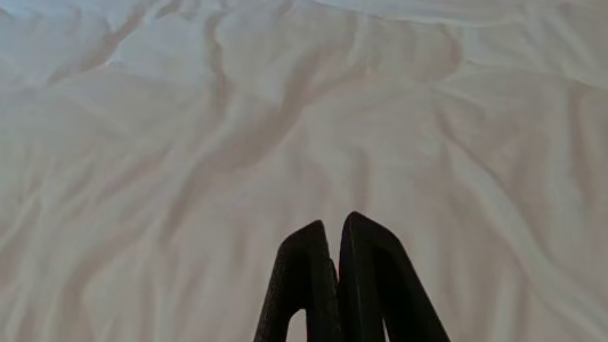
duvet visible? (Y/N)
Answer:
Y.
